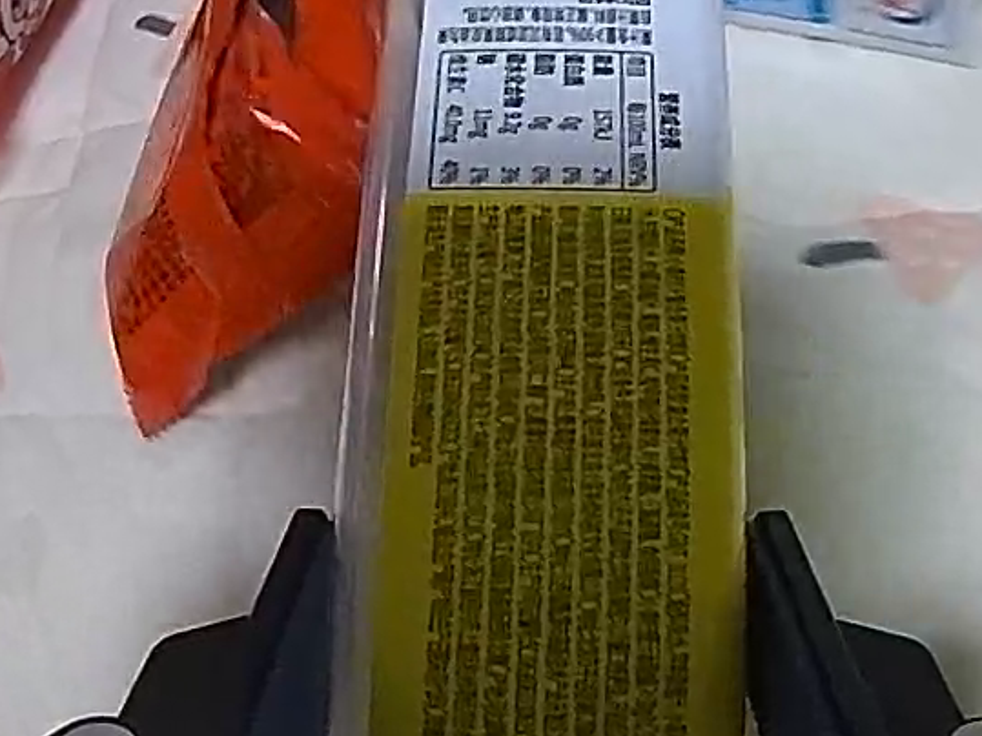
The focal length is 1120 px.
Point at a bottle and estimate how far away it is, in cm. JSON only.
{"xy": [538, 685], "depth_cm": 10.0}
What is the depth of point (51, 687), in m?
0.184
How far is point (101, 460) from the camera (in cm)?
20.8
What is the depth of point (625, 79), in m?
0.124
